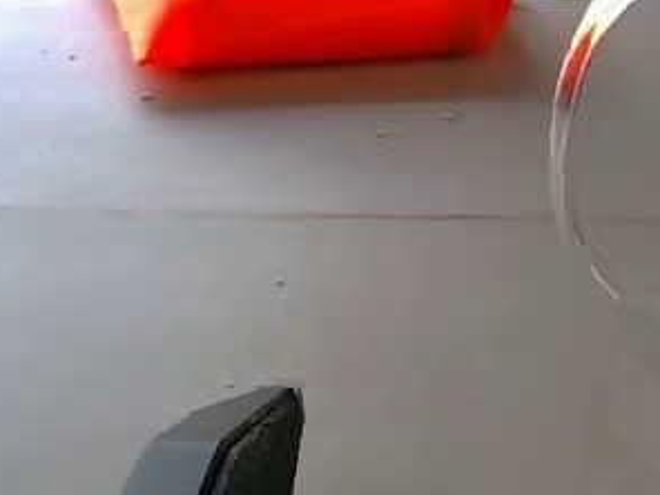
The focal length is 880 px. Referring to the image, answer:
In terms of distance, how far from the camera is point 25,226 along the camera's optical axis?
0.22m

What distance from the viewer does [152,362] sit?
17.9cm

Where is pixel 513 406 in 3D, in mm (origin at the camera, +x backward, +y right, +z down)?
(-171, 37, 32)

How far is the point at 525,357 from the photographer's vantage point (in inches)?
7.30

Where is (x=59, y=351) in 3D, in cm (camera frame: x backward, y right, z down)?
(-18.1, -5.2, 2.1)

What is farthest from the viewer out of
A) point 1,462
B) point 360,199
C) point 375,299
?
point 360,199

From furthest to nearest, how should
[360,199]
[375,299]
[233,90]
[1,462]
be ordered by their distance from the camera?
[233,90] → [360,199] → [375,299] → [1,462]

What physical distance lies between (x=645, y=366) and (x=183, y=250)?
0.361ft

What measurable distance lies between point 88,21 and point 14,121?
9.8 cm

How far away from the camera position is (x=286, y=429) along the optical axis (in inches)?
4.19

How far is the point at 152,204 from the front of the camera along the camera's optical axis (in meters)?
0.24

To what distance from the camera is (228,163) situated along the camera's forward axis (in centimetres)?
26.1

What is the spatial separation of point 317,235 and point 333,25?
0.409 ft

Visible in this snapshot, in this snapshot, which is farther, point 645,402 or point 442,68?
point 442,68

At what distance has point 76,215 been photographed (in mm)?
230

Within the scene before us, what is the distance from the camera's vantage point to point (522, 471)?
0.15 meters

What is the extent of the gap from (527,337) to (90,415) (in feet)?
0.30

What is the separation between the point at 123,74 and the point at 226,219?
107 mm

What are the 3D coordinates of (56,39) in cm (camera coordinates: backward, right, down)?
(-34.3, -9.6, -7.4)

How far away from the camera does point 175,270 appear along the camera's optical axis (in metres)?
0.21

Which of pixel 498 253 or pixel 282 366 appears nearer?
pixel 282 366

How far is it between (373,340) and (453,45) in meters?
0.19

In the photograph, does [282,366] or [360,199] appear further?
[360,199]
